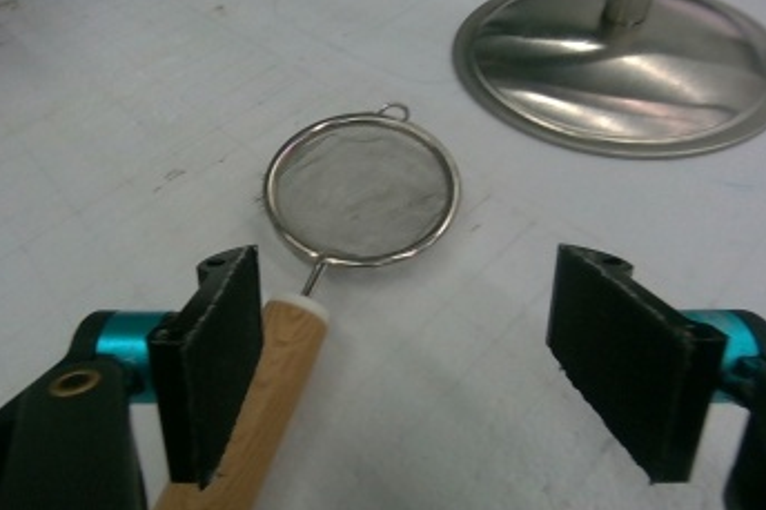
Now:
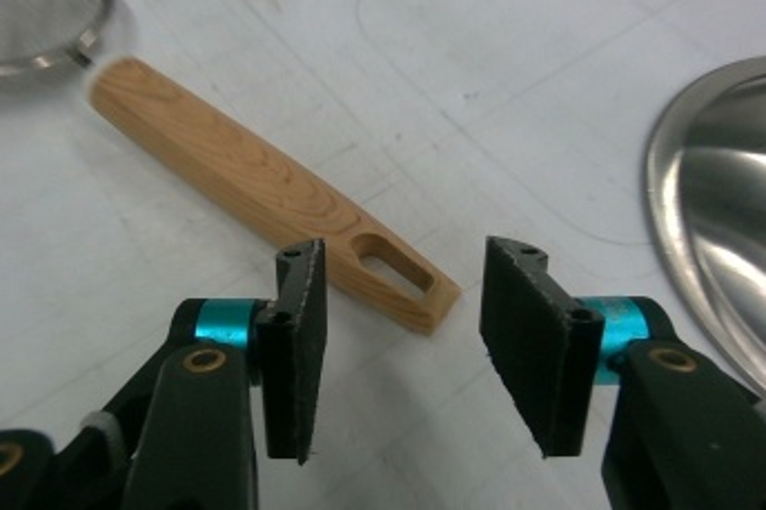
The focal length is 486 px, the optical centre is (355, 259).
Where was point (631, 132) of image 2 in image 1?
[446, 34]
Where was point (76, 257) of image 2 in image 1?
[111, 140]
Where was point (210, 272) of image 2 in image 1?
[191, 134]
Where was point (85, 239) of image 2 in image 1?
[116, 132]
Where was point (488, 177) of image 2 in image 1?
[357, 67]
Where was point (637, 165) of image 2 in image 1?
[450, 48]
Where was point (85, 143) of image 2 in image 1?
[111, 93]
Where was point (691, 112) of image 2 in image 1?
[481, 17]
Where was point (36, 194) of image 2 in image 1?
[84, 118]
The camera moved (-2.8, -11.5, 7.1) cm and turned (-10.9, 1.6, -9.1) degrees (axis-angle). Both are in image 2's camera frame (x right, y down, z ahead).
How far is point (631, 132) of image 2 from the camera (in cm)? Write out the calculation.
Match in image 1: (446, 34)
Lens distortion: small
Without the rotation = (446, 34) rotated by (10.9, -1.6, 9.1) degrees = (487, -69)
Shift in y = -69 - 132 = -201 px
Pixels from centre = -69 - 259 = -328 px
Depth = (focal length * move down - pixels from centre * move ahead) / shift = (486 * (-11.5) - (-328) * 7.1) / (-201) = (-5589 - (-2328.8)) / (-201) = -3260.2 / (-201) = 16.2 cm
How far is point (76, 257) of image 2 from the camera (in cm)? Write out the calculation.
Match in image 1: (111, 140)
Lens distortion: small
Without the rotation = (111, 140) rotated by (10.9, -1.6, 9.1) degrees = (106, -10)
Shift in y = -10 - 257 = -267 px
Pixels from centre = -10 - 259 = -269 px
Depth = (focal length * move down - pixels from centre * move ahead) / shift = (486 * (-11.5) - (-269) * 7.1) / (-267) = (-5589 - (-1909.9)) / (-267) = -3679.1 / (-267) = 13.8 cm
